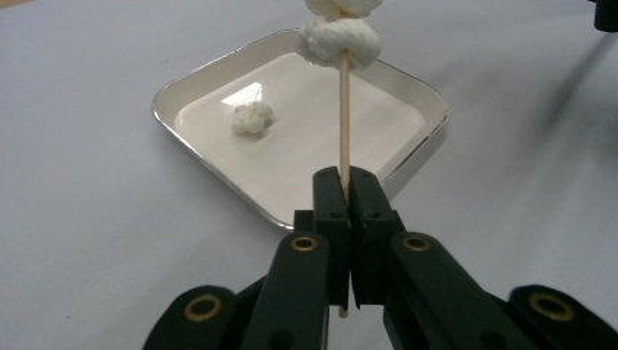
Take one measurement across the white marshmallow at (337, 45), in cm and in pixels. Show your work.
Physical span ≈ 1.7 cm
Edges: (337, 66), (339, 20)
Span in the image = √((339 − 337)² + (66 − 20)²) = 46 px
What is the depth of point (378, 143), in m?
0.205
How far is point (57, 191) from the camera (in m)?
0.173
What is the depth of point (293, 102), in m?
0.227
